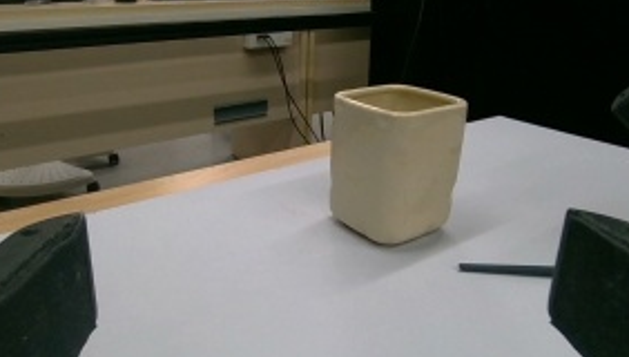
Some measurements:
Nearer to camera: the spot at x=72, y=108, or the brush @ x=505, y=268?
The brush @ x=505, y=268

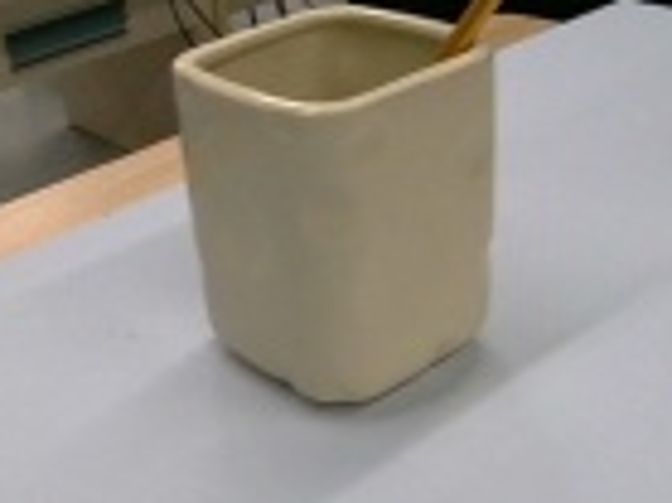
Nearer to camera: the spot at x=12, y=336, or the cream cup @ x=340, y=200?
The cream cup @ x=340, y=200

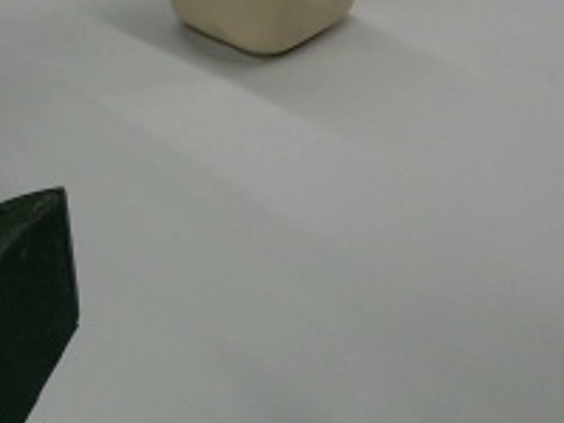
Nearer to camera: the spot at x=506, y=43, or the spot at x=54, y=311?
The spot at x=54, y=311

